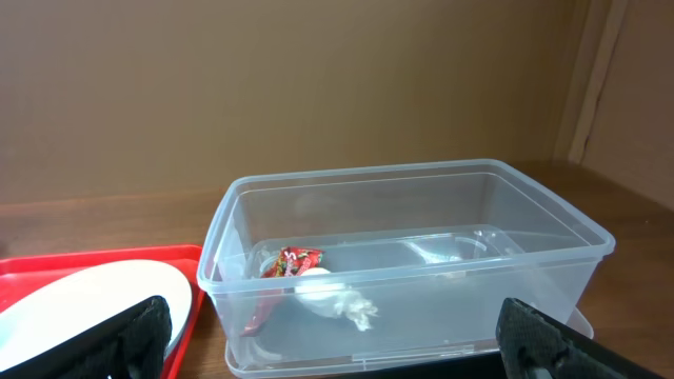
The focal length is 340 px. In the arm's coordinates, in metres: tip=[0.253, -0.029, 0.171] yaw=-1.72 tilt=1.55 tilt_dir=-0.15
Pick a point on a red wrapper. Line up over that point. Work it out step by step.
Red wrapper: pixel (286, 264)
Spot straight below the gripper: below the picture
Offset right in the picture ≈ -0.061 m
Offset up in the picture ≈ 0.238 m
Picture right, in the arm's axes = (cos(yaw), sin(yaw)) = (cos(-1.72), sin(-1.72)) = (-0.149, -0.989)
Picture up, in the arm's axes = (-sin(yaw), cos(yaw)) = (0.989, -0.149)
Move = offset right × picture right + offset up × picture up = -0.061 × (-0.149, -0.989) + 0.238 × (0.989, -0.149) = (0.244, 0.025) m
Goal = tip + move = (0.253, -0.029) + (0.244, 0.025) = (0.497, -0.004) m
Length of the move = √(0.244² + 0.025²) = 0.245 m
Lined up before the move (within 0.02 m)? 0.245 ≥ 0.02, so no
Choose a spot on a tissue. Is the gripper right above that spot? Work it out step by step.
Tissue: pixel (335, 298)
Spot straight below the gripper: below the picture
Offset right in the picture ≈ -0.004 m
Offset up in the picture ≈ 0.114 m
Picture right, in the arm's axes = (cos(yaw), sin(yaw)) = (cos(-1.72), sin(-1.72)) = (-0.149, -0.989)
Picture up, in the arm's axes = (-sin(yaw), cos(yaw)) = (0.989, -0.149)
Move = offset right × picture right + offset up × picture up = -0.004 × (-0.149, -0.989) + 0.114 × (0.989, -0.149) = (0.113, -0.013) m
Goal = tip + move = (0.253, -0.029) + (0.113, -0.013) = (0.366, -0.042) m
Length of the move = √(0.113² + (-0.013)²) = 0.114 m
Lined up (within 0.02 m)? 0.114 ≥ 0.02, so no
